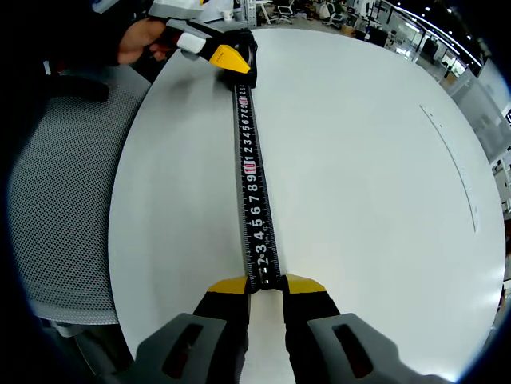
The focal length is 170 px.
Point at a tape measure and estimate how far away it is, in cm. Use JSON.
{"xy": [263, 270], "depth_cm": 11.5}
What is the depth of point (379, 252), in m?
0.128
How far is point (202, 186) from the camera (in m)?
0.158
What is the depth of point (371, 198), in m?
0.147
